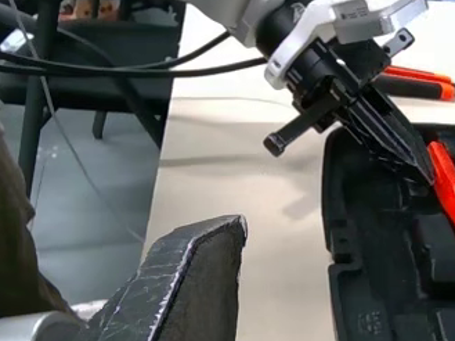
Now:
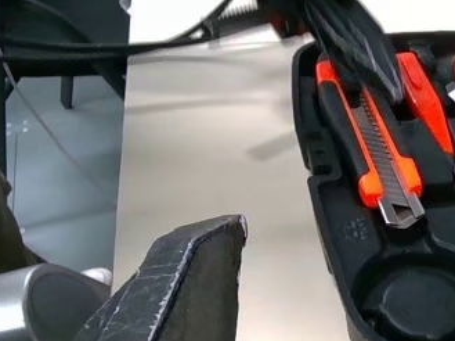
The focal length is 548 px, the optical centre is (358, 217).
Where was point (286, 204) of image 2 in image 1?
[304, 284]
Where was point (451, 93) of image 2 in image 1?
out of view
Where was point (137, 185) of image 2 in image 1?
hidden
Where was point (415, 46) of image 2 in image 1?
[444, 138]
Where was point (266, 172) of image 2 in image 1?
[288, 249]
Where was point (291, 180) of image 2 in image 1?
[311, 260]
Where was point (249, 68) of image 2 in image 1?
hidden
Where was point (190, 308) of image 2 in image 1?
on the gripper
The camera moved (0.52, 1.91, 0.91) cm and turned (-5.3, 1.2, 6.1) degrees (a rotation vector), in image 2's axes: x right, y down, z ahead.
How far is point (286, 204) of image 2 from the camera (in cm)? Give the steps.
In image 1: (304, 284)
Lens distortion: small
Without the rotation = (304, 284) rotated by (5.3, -1.2, -6.1) degrees = (298, 239)
Shift in y = 239 - 204 = 35 px
Pixels from centre = 239 - 217 = 22 px
Depth = (focal length · move down - pixels from centre · move ahead) / shift = (548 · 1.91 - 22 · 0.91) / 35 = (1046.68 - 20.02) / 35 = 1026.66 / 35 = 29.3 cm
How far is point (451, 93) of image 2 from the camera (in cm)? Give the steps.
In image 1: out of view, so can't triangulate
Depth by eye ≈ 33.9 cm
